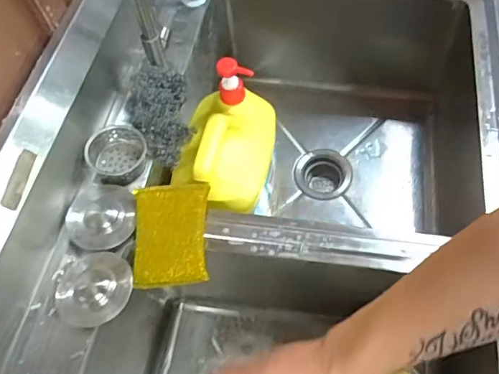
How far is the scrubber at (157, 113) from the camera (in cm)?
68.4
